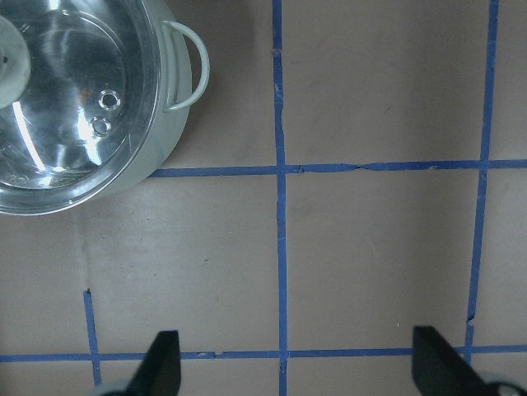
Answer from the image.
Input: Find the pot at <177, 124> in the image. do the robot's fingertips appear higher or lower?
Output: lower
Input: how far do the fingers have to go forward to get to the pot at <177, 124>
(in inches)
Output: approx. 8.8 inches
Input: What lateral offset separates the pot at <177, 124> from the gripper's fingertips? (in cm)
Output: 9.9 centimeters to the left
